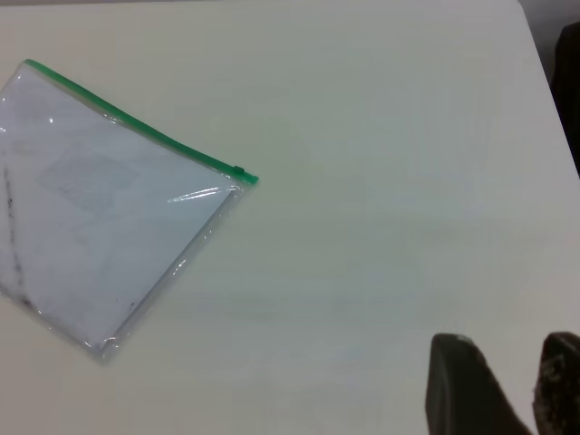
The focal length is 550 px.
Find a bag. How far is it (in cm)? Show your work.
Location: (100, 227)
Opposite edges: (22, 303), (138, 120)
Apparent span = sqrt((138 - 22)^2 + (303 - 120)^2) = 217 px
Actual span ≈ 23.2 cm
Distance = focal length * actual span / apparent span = 550 * 23.2 / 217 = 58.8 cm
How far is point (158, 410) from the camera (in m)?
0.472
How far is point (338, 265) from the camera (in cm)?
53.7
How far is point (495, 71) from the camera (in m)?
0.654
